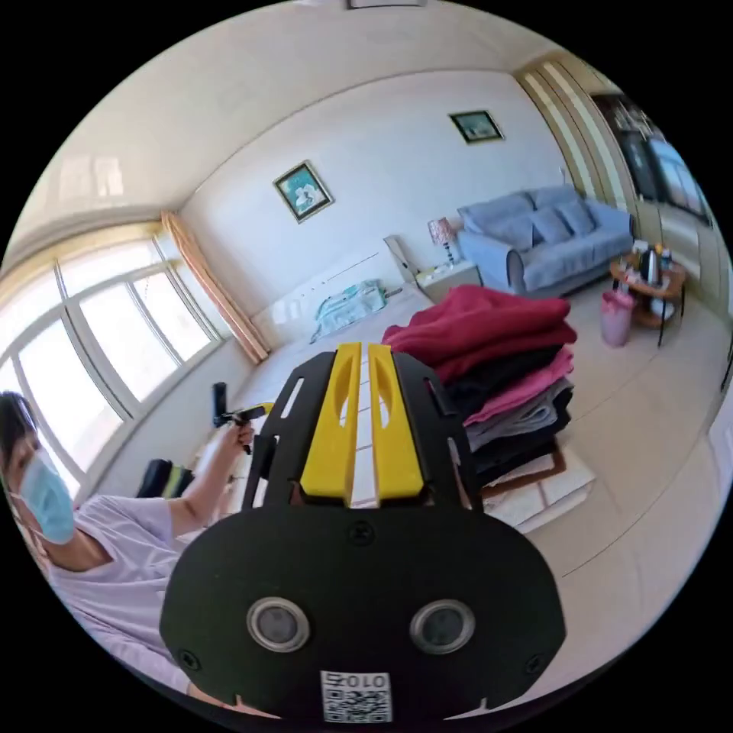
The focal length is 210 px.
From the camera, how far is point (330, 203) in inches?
79.79

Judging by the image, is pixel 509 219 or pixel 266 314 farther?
pixel 266 314

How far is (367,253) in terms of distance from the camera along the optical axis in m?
2.296

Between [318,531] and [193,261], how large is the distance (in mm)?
3318

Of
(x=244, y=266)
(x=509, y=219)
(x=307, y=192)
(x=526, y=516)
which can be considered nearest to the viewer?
(x=526, y=516)

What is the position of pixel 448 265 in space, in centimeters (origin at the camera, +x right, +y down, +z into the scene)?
(93.2, -125.9, 218.2)

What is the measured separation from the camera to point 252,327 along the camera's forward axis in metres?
2.658

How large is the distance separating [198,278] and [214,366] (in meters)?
1.204

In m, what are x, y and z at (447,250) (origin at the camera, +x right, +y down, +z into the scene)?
(0.904, -1.396, 2.085)

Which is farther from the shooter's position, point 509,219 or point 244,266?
point 244,266

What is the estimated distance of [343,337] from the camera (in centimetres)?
185.7

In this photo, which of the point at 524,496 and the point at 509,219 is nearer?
the point at 524,496

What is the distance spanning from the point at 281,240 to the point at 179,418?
2310 mm

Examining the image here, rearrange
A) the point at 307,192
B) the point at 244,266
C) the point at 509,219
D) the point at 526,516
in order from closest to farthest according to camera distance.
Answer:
the point at 526,516 → the point at 509,219 → the point at 307,192 → the point at 244,266

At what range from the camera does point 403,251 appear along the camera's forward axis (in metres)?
2.250

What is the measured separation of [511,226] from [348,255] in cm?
187.4

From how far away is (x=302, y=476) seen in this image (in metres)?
0.063

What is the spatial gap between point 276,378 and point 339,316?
2.980 feet

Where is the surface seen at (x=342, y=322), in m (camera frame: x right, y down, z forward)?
(-0.265, -0.543, 2.184)

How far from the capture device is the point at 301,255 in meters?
2.351

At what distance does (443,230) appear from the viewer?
1.898m

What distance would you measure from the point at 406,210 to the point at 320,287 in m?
1.403

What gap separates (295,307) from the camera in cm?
266.0
